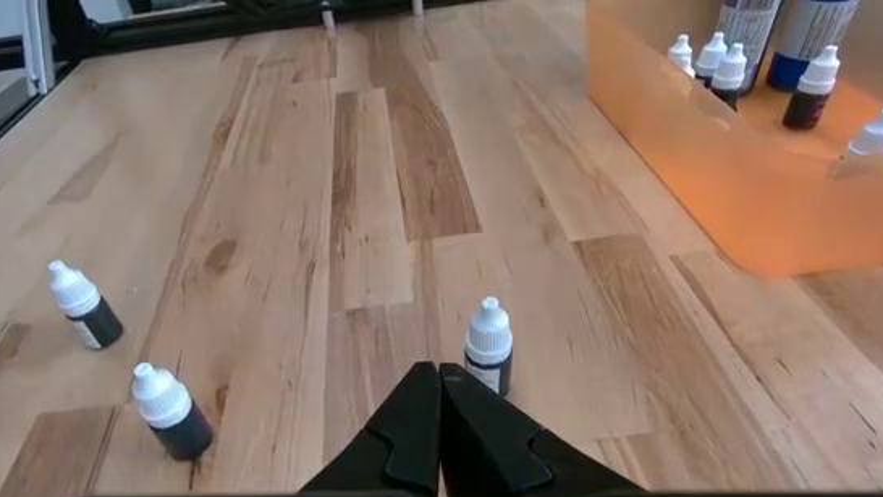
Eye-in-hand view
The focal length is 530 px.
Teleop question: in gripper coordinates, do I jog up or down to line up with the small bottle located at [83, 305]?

Down.

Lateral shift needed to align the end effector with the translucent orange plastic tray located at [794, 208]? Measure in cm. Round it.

16 cm to the right.

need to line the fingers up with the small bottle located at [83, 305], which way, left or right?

Left.

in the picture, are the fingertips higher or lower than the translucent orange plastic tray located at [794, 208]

Lower.

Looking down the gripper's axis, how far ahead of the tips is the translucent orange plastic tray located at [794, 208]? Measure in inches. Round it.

5 in.

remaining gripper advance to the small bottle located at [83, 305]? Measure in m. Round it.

0.14 m.

